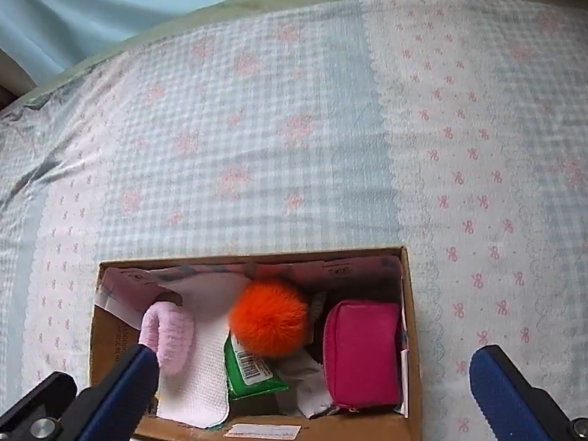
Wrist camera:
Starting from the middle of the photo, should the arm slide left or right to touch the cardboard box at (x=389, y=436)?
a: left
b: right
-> b
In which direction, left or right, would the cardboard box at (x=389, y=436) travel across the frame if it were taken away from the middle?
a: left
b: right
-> b
